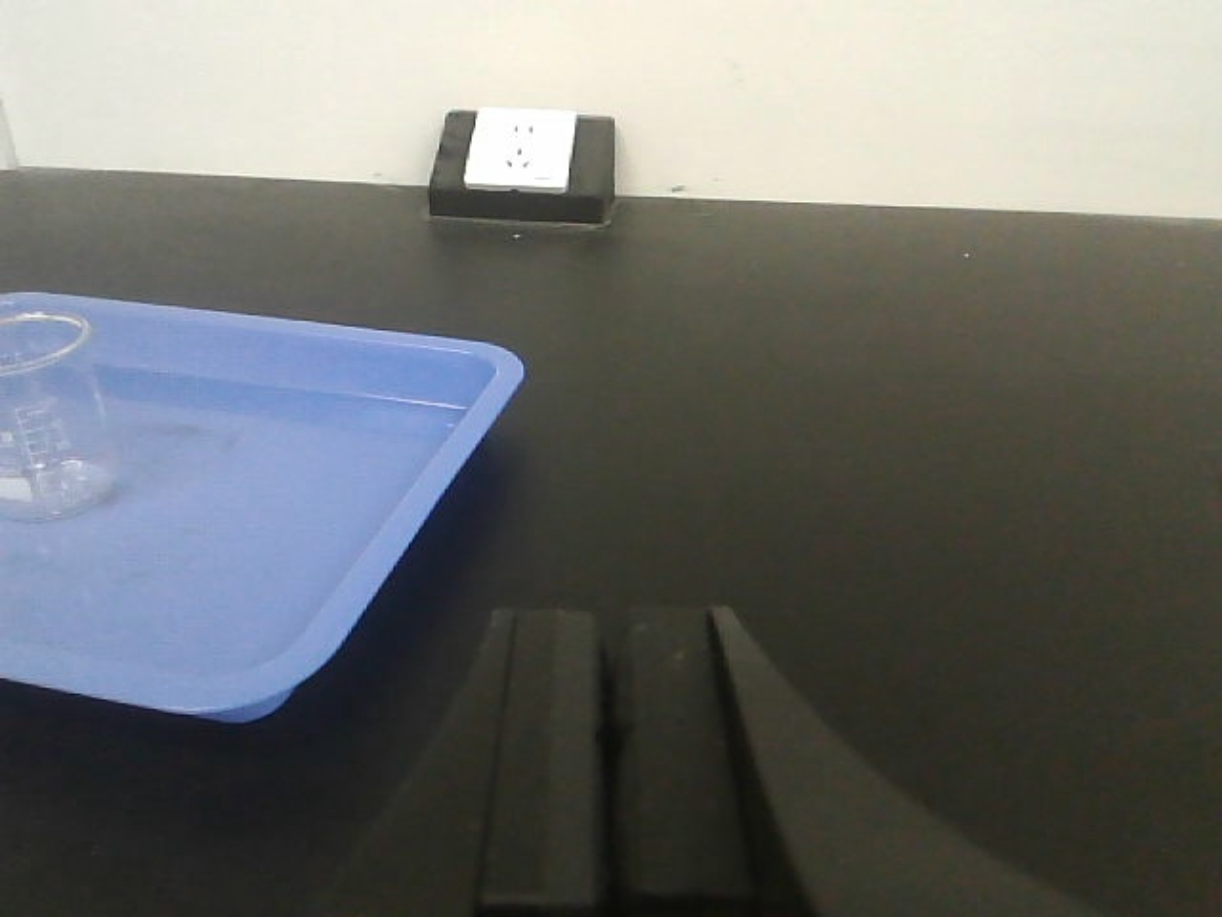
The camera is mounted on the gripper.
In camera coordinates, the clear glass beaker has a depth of 40.3 cm.
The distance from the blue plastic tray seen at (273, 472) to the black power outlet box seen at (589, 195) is 41.6 cm.
